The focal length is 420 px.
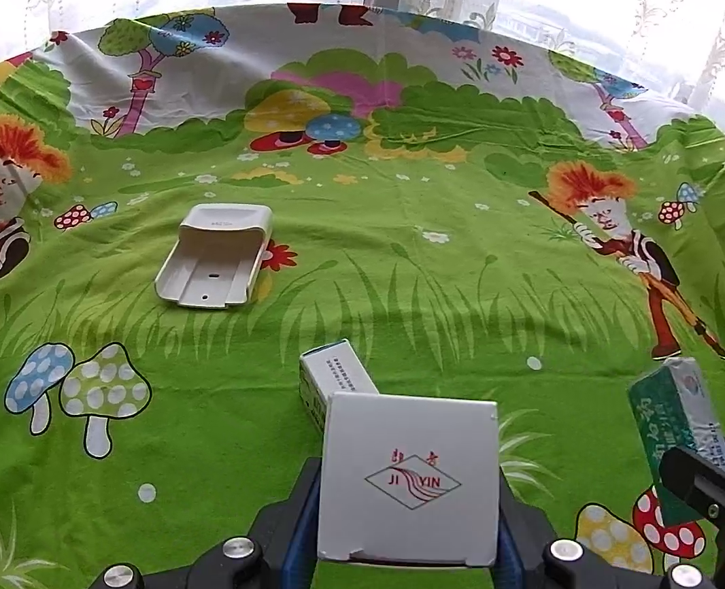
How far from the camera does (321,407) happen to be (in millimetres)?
182

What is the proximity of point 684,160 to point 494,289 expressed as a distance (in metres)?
0.336

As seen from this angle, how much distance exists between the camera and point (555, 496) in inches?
7.17

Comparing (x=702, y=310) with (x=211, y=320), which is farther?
(x=702, y=310)

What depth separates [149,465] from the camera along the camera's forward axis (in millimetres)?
175

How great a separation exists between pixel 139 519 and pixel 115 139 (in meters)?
0.367

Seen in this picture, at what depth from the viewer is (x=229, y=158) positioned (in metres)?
0.383

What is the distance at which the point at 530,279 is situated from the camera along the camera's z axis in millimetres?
298

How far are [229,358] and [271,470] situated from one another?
0.070 meters

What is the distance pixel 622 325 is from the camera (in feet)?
0.911

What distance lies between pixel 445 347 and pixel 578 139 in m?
0.369

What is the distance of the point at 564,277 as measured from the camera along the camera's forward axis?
308mm

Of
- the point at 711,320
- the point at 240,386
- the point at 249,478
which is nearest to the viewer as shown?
the point at 249,478

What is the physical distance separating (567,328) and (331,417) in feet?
0.747

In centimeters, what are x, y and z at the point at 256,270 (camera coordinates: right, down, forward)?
(-6.5, -1.6, 25.3)

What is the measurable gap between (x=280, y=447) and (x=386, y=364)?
0.248ft

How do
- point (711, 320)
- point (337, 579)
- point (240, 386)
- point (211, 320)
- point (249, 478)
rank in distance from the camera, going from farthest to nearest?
point (711, 320)
point (211, 320)
point (240, 386)
point (249, 478)
point (337, 579)

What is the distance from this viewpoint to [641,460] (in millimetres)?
199

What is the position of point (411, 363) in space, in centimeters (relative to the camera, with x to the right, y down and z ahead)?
(2.8, 3.9, 23.3)

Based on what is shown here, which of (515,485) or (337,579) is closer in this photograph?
(337,579)

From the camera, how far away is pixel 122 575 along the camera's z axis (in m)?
0.058

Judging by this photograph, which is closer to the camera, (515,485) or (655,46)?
(515,485)

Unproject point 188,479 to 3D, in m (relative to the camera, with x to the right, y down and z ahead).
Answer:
(-0.085, 0.084, 0.173)
